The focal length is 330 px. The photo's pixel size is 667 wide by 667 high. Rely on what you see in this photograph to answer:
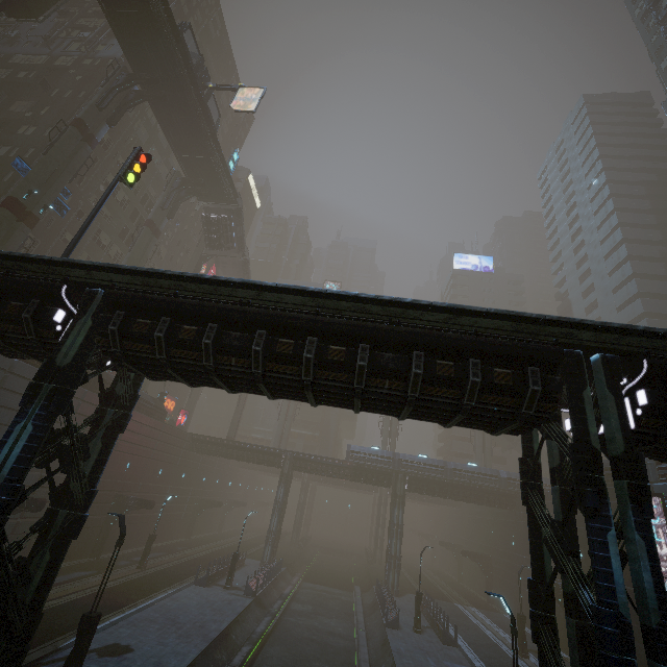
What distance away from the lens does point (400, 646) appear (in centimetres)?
2173

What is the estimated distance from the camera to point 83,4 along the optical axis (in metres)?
42.5

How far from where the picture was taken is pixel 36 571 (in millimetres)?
9164

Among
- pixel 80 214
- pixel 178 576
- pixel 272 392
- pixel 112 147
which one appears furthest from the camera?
pixel 112 147

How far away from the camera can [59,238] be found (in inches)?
1321

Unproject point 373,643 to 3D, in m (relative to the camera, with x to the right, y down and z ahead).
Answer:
(2.87, 22.18, 23.86)

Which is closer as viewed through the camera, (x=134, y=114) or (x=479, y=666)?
(x=479, y=666)

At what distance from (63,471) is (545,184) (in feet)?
294

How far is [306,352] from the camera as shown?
27.2 feet

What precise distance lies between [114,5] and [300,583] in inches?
2186

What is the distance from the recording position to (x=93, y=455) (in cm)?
1038

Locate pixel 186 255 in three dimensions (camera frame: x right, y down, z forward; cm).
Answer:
(-2327, -1225, 5262)

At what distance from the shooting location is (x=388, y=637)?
75.3ft

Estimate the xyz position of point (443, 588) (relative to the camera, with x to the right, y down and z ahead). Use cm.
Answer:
(1438, 3333, 4362)

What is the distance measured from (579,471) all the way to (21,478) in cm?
1276

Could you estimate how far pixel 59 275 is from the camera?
32.3ft

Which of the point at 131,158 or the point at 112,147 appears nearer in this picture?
the point at 131,158

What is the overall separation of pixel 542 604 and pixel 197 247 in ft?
160

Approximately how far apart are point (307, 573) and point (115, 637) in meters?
31.7

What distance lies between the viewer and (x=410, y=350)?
847 cm

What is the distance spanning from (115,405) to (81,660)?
30.2ft

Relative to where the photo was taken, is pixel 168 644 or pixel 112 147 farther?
pixel 112 147

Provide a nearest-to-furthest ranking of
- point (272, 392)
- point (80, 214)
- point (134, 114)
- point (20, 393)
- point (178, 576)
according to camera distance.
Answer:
point (272, 392)
point (20, 393)
point (178, 576)
point (80, 214)
point (134, 114)
